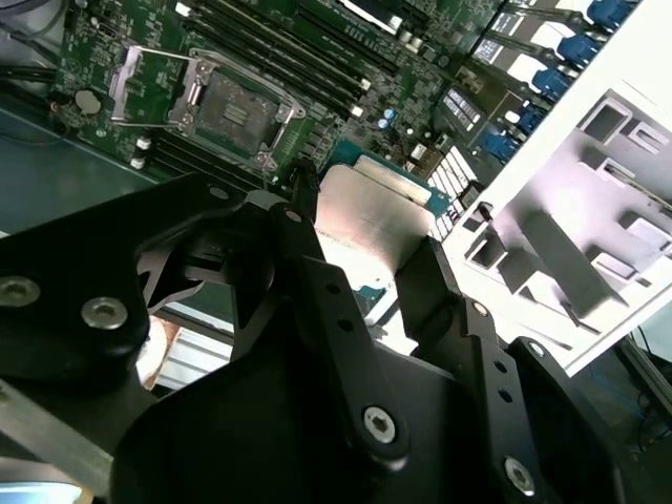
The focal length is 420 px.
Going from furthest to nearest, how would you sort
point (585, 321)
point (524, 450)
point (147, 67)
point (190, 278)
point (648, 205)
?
point (648, 205), point (147, 67), point (585, 321), point (190, 278), point (524, 450)

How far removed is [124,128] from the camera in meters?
0.365

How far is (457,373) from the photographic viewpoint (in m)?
0.098

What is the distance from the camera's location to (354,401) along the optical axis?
6.5 cm

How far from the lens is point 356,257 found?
15.8cm

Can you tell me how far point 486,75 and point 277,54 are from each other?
16.0cm

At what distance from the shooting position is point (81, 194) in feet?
1.060

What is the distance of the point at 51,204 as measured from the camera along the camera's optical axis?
0.298 m

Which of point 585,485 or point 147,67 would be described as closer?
point 585,485

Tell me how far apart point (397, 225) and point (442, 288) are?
0.099 feet

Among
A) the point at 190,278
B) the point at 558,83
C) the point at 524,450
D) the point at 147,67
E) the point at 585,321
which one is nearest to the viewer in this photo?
the point at 524,450

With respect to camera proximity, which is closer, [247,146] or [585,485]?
[585,485]

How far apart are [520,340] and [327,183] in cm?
7.7

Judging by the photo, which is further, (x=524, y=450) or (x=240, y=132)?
(x=240, y=132)

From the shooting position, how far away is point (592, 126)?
34.9cm

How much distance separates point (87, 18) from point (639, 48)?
36.6 centimetres

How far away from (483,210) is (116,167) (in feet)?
1.041

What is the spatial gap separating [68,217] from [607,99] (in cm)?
37.7

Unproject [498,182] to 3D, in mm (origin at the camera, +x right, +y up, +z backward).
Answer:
(89, 36, -226)

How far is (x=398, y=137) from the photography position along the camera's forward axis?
1.192 feet

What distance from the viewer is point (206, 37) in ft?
1.057

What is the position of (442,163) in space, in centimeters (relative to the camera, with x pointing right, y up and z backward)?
(8.7, 6.9, -33.5)

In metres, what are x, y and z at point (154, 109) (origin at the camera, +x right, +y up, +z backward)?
(-0.155, 0.120, -0.356)
